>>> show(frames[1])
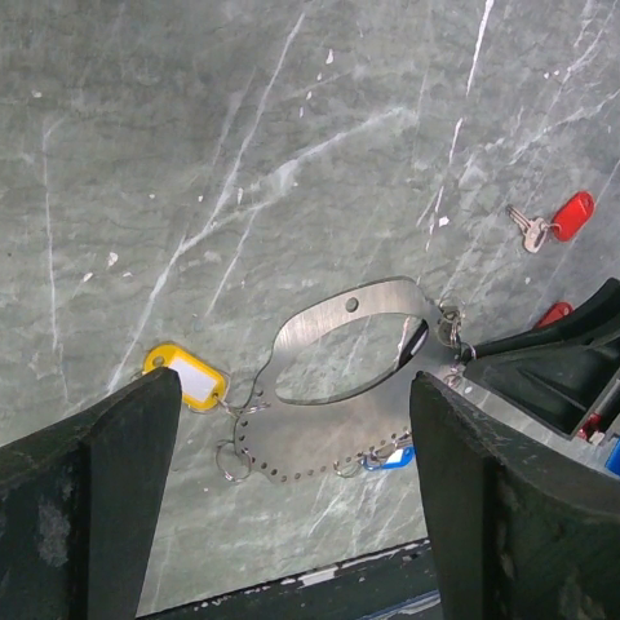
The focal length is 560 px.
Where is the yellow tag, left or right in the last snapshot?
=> left
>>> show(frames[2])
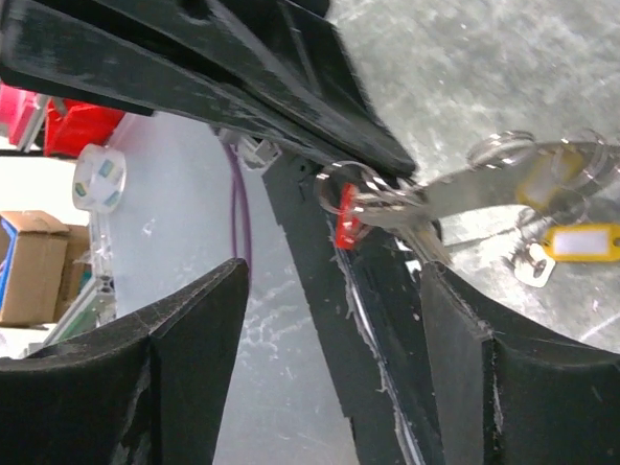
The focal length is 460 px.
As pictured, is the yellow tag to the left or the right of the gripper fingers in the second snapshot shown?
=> right
